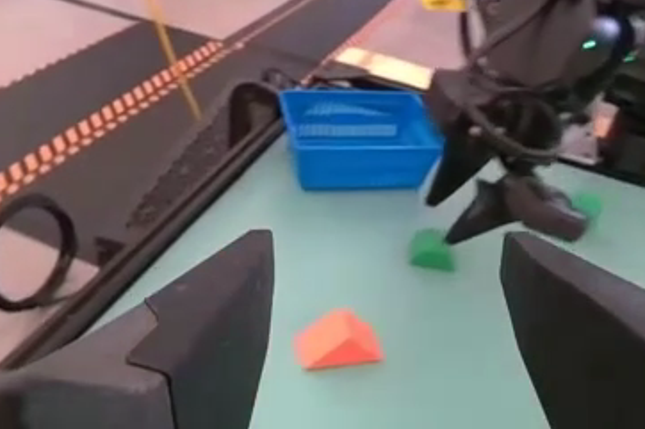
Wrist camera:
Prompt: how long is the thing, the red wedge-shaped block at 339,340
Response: I'd put the red wedge-shaped block at 339,340 at 58 millimeters.

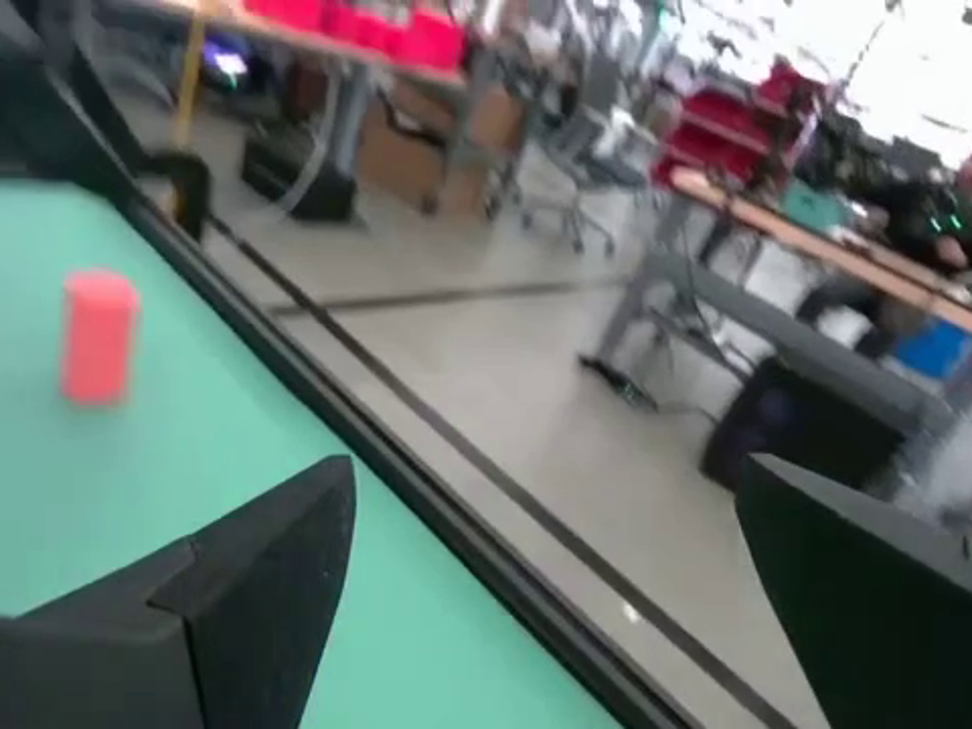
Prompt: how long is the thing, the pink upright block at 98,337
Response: I'd put the pink upright block at 98,337 at 67 millimeters.

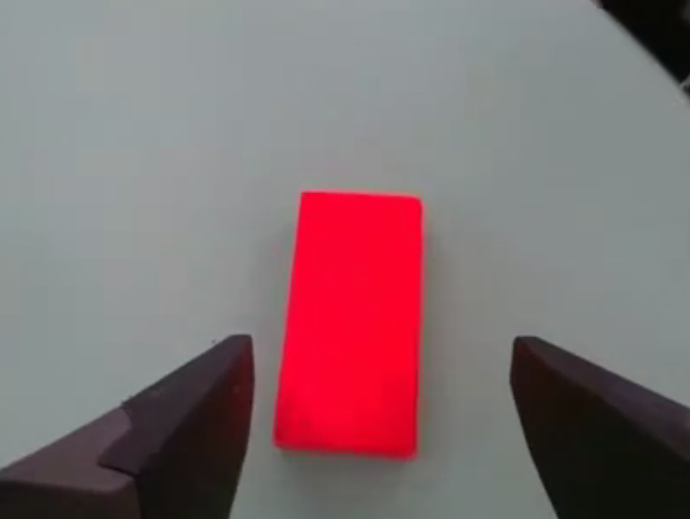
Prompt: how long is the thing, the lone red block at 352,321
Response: I'd put the lone red block at 352,321 at 64 millimeters.

